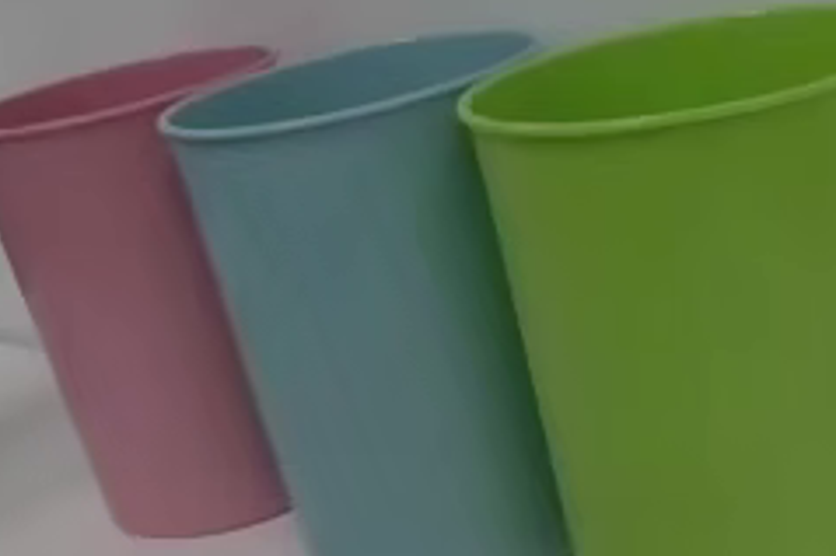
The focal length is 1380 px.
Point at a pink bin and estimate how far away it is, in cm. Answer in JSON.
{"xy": [127, 295], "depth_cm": 65.4}
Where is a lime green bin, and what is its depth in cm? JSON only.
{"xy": [743, 361], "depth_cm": 44.6}
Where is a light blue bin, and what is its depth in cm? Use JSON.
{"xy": [379, 326], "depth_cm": 54.6}
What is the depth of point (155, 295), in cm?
65.4
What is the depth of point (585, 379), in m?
0.477
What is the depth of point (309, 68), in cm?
64.2
